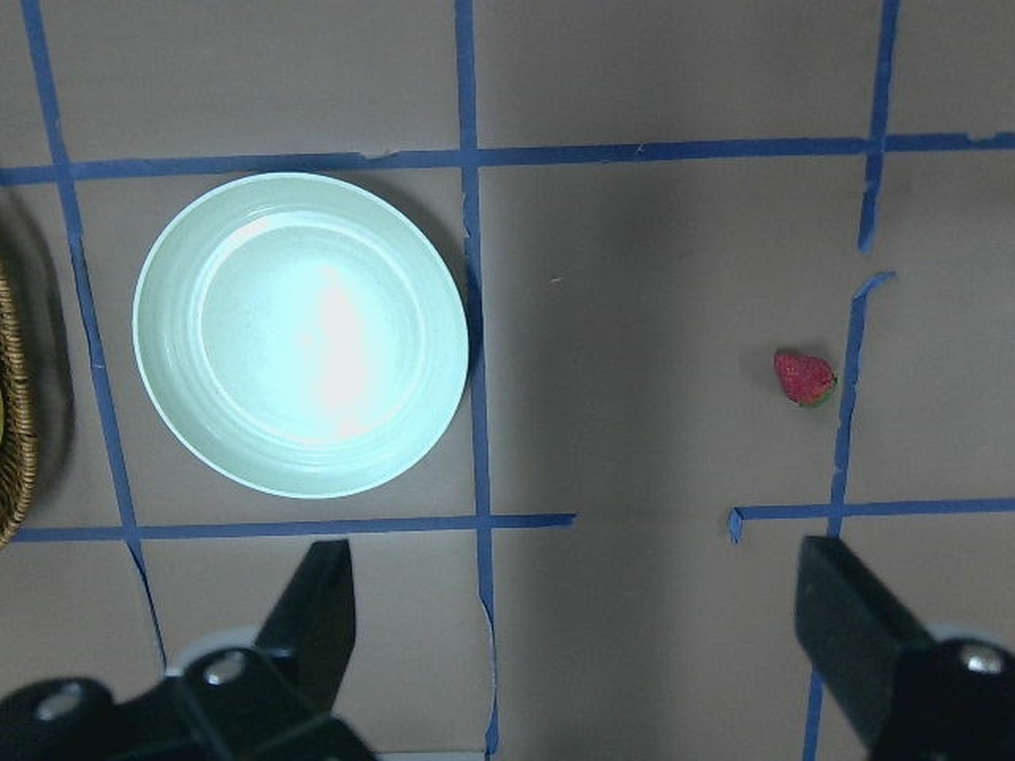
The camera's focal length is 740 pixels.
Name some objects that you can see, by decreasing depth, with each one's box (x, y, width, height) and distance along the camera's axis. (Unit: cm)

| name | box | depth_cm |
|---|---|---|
| light green plate | [133, 173, 335, 325] | 46.0 |
| red strawberry | [774, 350, 63, 57] | 45.2 |
| brown wicker basket | [0, 258, 38, 289] | 44.6 |

